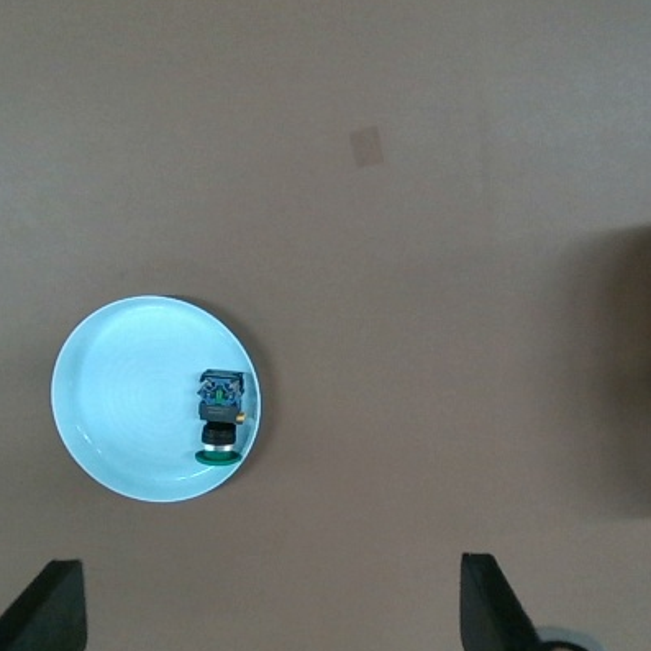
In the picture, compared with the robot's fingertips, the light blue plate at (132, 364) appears higher.
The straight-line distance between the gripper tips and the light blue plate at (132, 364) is 430 mm.
